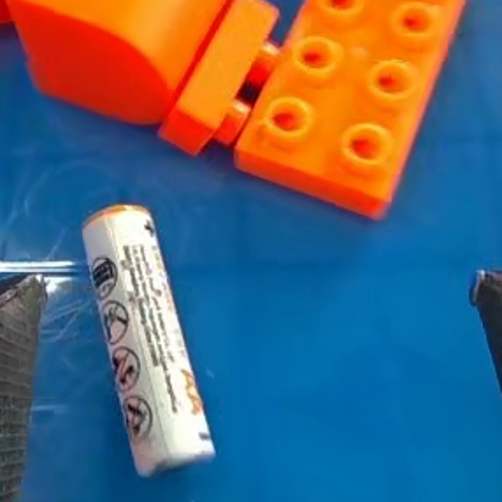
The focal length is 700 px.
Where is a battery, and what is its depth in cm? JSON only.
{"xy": [146, 339], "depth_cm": 12.3}
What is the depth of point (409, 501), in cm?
11.8
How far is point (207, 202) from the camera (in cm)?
14.2
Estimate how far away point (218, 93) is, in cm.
13.9
